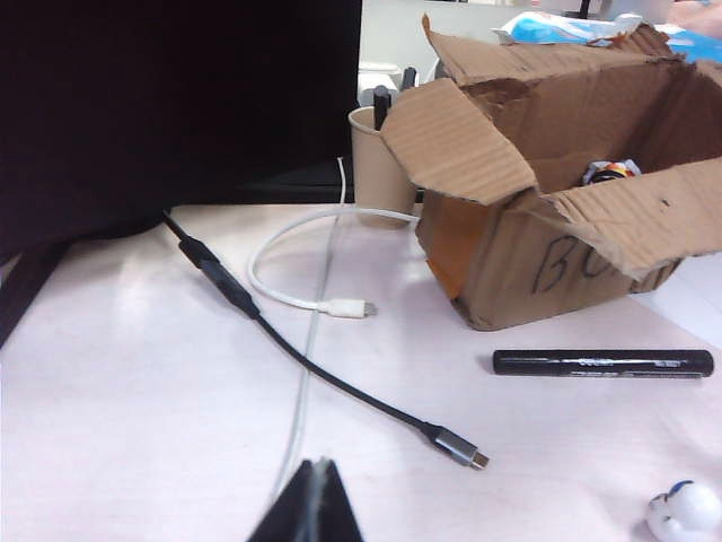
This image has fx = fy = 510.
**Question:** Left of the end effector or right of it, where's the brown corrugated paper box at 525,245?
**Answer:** right

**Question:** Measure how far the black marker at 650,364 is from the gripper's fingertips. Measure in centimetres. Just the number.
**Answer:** 29.3

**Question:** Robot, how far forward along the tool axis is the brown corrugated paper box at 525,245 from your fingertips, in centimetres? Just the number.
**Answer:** 20.7

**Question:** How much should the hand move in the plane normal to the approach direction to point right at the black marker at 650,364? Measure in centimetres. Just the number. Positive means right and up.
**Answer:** [18.2, -12.7]

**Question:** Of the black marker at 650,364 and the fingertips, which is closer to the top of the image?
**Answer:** the black marker at 650,364

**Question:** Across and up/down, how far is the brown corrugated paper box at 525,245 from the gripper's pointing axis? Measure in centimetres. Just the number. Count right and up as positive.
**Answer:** [9.8, -5.3]

